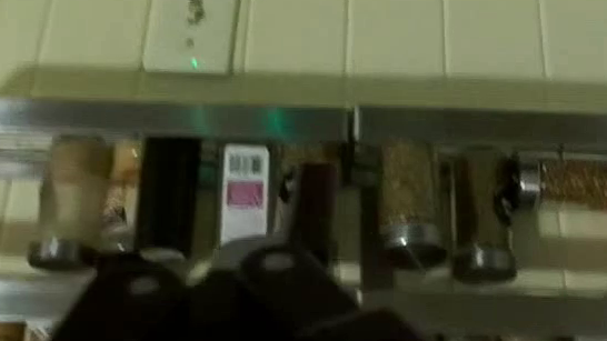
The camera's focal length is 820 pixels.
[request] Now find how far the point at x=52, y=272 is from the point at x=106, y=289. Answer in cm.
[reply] Estimated: 48.9 centimeters.
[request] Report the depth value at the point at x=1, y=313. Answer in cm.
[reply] Close to 50.0 centimeters.
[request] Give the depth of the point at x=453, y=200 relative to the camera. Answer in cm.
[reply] Its depth is about 56.8 centimeters.
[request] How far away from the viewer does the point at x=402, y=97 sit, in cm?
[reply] 64.8 centimeters or so.
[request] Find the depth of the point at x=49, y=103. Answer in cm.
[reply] Looks like 55.3 centimeters.
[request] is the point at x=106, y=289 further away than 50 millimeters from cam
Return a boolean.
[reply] true
